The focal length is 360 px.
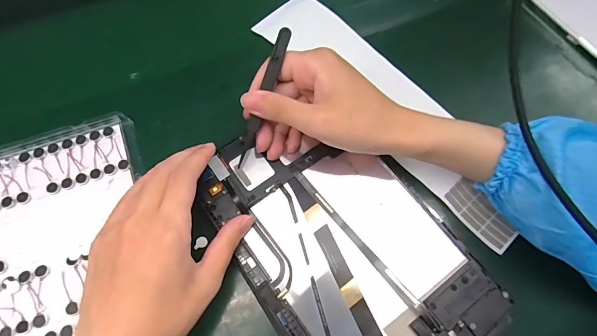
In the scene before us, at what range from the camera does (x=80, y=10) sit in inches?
25.53

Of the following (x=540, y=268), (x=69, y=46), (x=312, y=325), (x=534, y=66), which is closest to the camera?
(x=312, y=325)

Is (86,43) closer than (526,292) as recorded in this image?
No

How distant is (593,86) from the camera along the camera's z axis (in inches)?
13.84

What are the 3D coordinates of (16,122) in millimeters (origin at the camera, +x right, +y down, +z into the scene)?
(-480, -77, 611)

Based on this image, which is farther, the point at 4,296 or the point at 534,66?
the point at 534,66

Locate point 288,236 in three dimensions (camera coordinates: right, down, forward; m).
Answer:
(-0.008, 0.055, 0.286)

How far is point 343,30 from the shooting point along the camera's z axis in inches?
14.61

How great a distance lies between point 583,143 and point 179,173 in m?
0.283

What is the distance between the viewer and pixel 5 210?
296 millimetres

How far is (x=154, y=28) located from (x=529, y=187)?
693 millimetres

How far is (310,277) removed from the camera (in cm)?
27.4

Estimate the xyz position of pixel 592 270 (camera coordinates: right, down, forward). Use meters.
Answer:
(0.205, 0.071, 0.250)

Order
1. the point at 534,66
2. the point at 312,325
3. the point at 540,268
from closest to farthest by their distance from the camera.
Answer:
the point at 312,325, the point at 540,268, the point at 534,66

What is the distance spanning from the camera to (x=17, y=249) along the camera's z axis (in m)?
0.285

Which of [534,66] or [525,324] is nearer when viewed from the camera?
[525,324]

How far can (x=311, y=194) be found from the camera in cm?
29.6

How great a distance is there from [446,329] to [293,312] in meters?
0.112

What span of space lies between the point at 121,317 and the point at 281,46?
0.207m

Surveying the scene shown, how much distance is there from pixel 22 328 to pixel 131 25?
588mm

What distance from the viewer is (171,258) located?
21.9 centimetres

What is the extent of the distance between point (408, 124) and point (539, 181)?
9.4 cm

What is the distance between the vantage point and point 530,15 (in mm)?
377
